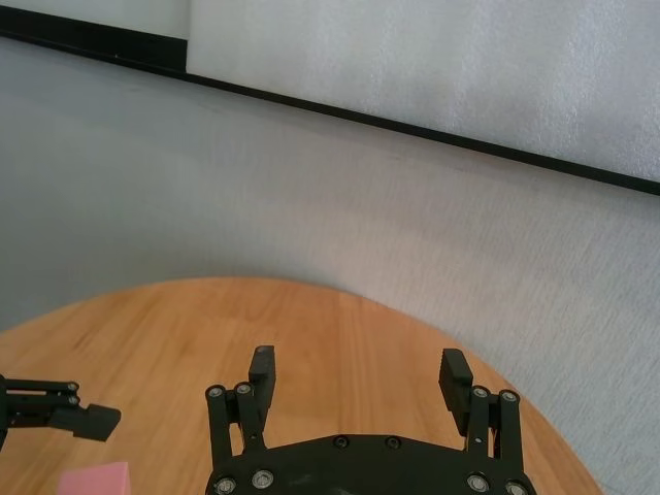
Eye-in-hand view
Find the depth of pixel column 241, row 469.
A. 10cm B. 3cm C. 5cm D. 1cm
A.
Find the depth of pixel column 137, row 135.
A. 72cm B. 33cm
A.
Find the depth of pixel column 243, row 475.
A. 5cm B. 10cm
B.
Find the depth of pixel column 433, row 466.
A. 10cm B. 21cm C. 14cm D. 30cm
A.
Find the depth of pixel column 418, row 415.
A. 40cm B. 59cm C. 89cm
A.
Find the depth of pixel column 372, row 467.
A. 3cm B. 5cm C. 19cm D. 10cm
D.
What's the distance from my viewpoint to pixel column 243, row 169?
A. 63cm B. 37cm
A.
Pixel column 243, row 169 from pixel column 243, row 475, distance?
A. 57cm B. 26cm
A.
